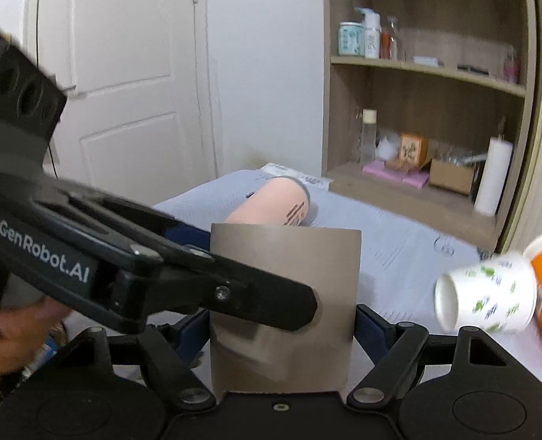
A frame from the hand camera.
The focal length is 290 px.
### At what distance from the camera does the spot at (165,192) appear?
54.9 inches

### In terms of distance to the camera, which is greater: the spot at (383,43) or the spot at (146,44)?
The spot at (146,44)

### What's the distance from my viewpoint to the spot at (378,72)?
31.2 inches

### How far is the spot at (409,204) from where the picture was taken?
24.5 inches

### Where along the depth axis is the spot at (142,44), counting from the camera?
40.5 inches

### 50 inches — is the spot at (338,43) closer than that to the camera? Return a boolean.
True

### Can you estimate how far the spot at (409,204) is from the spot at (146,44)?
47.7 inches

